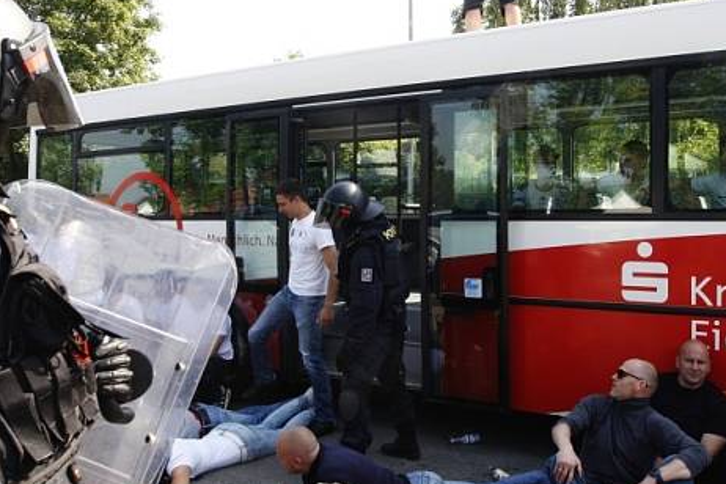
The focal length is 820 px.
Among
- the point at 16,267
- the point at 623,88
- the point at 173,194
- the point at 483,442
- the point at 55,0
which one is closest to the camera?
the point at 16,267

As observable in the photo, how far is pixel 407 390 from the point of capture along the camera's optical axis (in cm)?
585

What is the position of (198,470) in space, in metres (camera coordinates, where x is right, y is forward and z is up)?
(-1.03, 5.28, -1.44)

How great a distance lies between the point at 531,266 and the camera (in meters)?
5.40

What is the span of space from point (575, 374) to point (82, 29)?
22.6m

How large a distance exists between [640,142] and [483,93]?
1.14 meters

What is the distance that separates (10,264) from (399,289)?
3964mm

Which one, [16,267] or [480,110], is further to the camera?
[480,110]

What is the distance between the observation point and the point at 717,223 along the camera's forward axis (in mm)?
4681

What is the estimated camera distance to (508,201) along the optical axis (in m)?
5.51

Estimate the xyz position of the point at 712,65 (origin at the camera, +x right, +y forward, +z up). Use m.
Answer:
(2.06, 4.71, 1.04)

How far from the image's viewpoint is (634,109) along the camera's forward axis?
16.4 ft

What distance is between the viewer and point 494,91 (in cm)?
554

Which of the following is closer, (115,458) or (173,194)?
(115,458)

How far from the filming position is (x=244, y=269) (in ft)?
24.1

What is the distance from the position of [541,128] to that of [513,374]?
1659 mm

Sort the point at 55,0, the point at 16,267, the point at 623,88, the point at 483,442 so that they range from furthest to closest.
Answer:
the point at 55,0
the point at 483,442
the point at 623,88
the point at 16,267

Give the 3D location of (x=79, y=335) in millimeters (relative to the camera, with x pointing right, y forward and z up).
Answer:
(-661, 1958, -218)

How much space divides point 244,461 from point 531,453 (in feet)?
6.55

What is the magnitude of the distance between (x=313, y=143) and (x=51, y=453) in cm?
574

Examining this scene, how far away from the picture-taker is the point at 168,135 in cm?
775

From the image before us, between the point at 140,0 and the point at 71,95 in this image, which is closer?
the point at 71,95

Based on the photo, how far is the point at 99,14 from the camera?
80.8 ft
